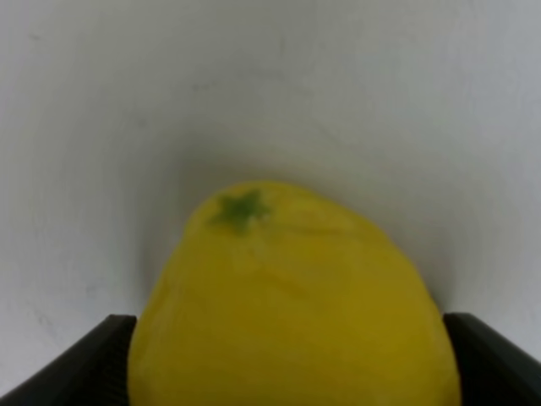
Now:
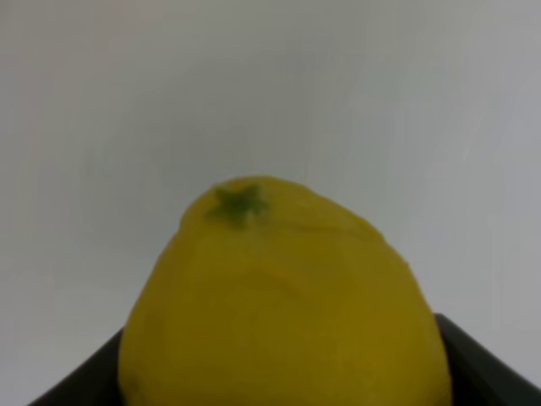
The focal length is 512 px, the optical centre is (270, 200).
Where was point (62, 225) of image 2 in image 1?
out of view
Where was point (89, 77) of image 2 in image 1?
out of view
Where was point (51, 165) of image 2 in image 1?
out of view
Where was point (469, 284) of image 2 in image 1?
out of view
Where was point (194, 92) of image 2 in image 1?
out of view
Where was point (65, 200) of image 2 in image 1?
out of view
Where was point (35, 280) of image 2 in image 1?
out of view
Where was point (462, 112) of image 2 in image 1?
out of view
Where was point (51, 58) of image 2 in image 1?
out of view
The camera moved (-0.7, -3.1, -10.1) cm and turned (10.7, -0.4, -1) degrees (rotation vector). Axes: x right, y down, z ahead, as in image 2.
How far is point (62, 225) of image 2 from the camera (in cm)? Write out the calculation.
In image 1: out of view, so can't triangulate
Depth by eye ≈ 20.5 cm
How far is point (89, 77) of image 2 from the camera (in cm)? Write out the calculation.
In image 1: out of view, so can't triangulate
Depth by eye ≈ 18.7 cm
